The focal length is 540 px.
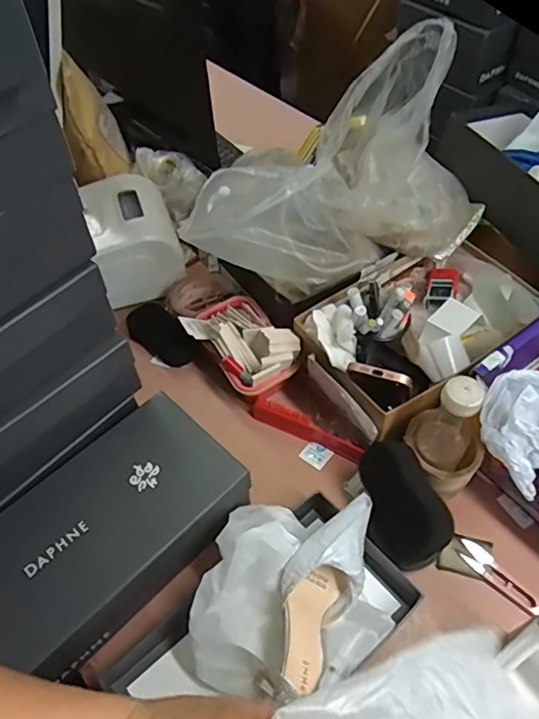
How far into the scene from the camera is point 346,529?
57.1cm

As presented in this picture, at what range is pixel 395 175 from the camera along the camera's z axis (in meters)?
0.683

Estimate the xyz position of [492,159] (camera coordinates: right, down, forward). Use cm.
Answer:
(31.7, -28.4, 76.9)

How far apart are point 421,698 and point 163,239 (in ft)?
2.280

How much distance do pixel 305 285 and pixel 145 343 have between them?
26.6 centimetres

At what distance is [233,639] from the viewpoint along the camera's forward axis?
53.0cm

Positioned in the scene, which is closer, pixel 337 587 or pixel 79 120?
pixel 337 587

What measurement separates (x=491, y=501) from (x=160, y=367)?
49.4 cm

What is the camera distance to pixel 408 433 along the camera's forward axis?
25.27 inches

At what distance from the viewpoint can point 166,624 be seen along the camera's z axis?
1.903 ft

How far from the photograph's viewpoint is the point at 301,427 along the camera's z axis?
2.391 ft

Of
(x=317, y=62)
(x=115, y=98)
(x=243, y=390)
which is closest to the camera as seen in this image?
(x=243, y=390)

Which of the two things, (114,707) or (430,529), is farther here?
(430,529)

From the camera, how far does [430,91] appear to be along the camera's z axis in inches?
24.07

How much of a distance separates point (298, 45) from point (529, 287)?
5.635ft

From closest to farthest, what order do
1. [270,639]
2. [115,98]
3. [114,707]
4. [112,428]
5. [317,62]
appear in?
[114,707] → [270,639] → [112,428] → [115,98] → [317,62]

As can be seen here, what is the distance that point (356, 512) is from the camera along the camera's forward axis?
590mm

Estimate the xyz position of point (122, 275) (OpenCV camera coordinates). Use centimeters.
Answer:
(-22.2, -12.8, 81.8)

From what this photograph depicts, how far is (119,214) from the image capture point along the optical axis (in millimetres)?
832

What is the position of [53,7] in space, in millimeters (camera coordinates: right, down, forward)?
(-289, -470, 720)

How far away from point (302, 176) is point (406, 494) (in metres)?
0.401

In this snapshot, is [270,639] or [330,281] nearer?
[270,639]

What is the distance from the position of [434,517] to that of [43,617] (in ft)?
1.344
